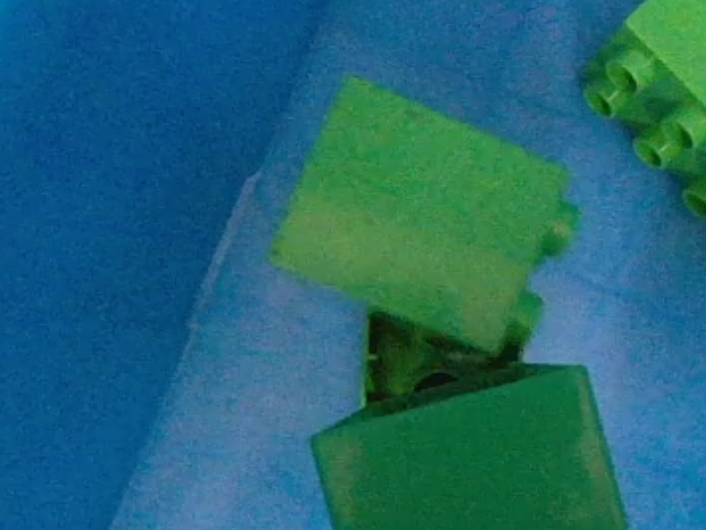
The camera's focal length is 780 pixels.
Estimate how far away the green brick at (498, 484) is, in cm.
8.7
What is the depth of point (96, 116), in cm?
8.7
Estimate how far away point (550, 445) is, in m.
0.089
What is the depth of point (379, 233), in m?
0.119
